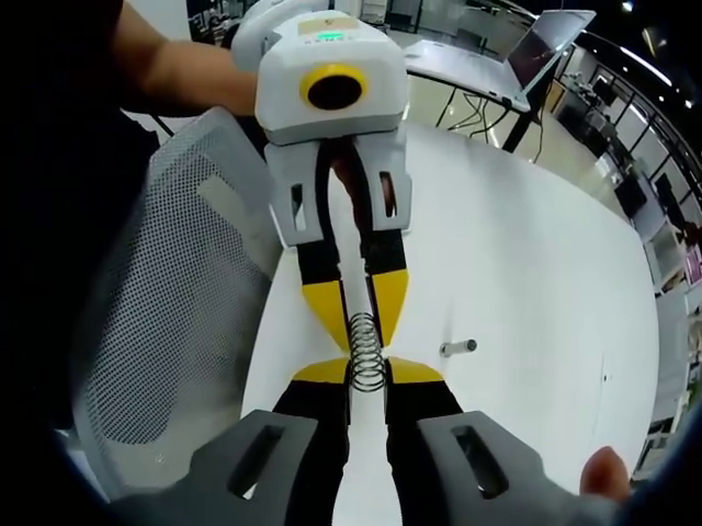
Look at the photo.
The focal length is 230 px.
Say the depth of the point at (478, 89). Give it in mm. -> 255 millimeters
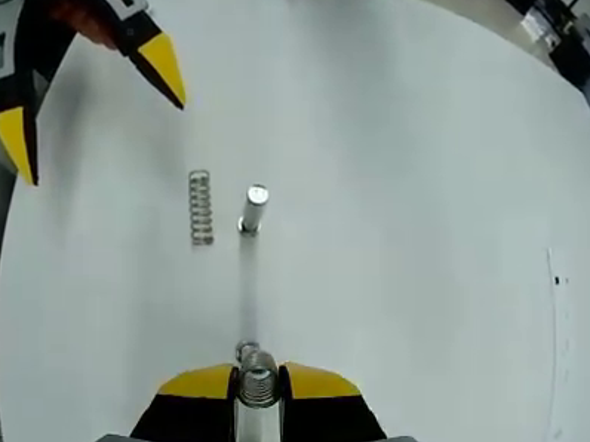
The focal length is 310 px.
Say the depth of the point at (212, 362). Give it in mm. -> 185 millimeters
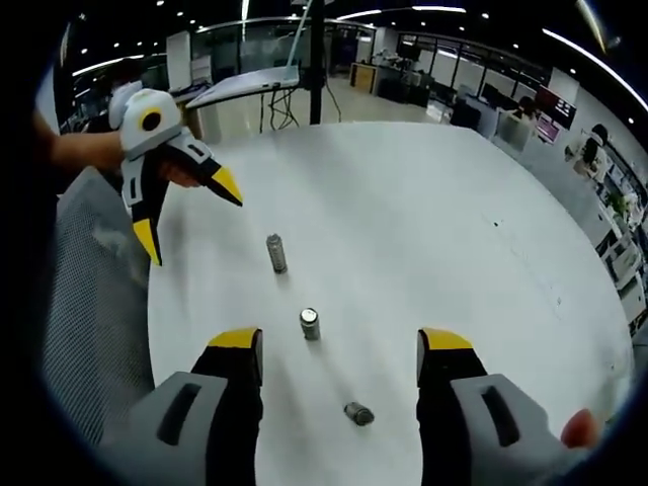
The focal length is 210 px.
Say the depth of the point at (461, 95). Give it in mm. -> 2894 millimeters
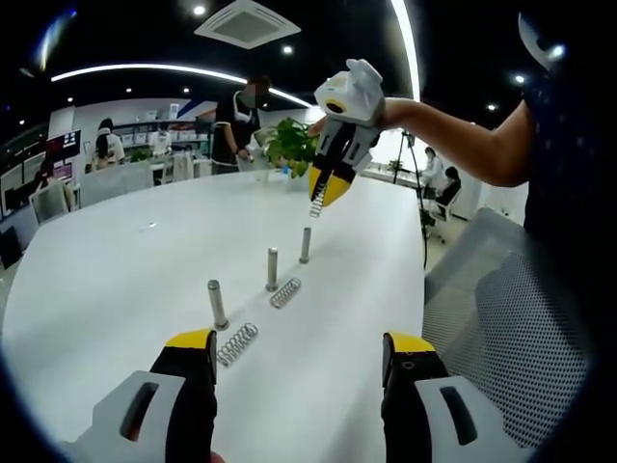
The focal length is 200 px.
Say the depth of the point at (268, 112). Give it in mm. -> 5069 millimeters
